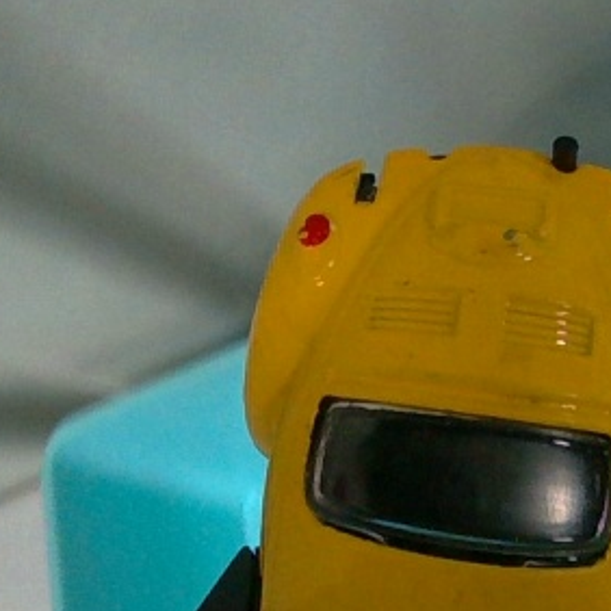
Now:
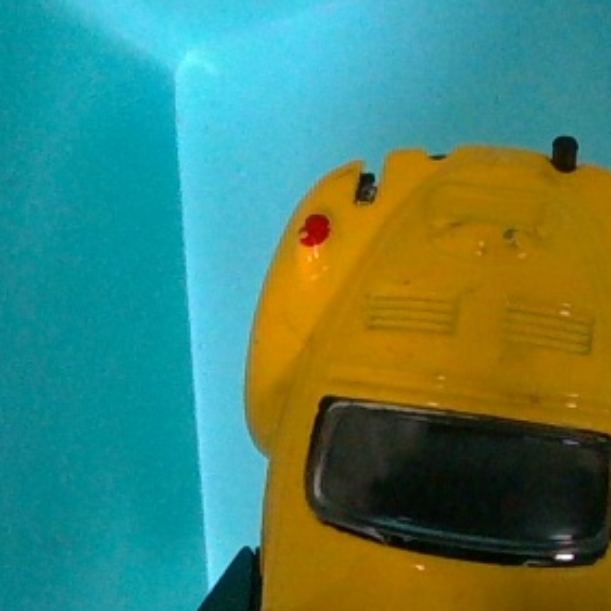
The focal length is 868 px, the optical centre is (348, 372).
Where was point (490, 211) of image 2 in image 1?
moved
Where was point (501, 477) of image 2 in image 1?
moved
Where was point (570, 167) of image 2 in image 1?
on the gripper
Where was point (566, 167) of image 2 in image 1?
on the gripper
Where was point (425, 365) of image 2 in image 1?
moved
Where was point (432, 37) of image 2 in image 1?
hidden
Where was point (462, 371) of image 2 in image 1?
moved
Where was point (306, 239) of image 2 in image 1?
moved
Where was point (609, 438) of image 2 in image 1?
moved
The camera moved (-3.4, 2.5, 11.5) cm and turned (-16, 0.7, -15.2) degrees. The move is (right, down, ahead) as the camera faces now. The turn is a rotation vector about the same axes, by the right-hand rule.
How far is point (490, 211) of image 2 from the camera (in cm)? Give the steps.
Same point in image 1: it moved, so can't triangulate
Depth ≈ 8.0 cm
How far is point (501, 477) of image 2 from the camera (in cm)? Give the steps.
Same point in image 1: it moved, so can't triangulate
Depth ≈ 7.4 cm
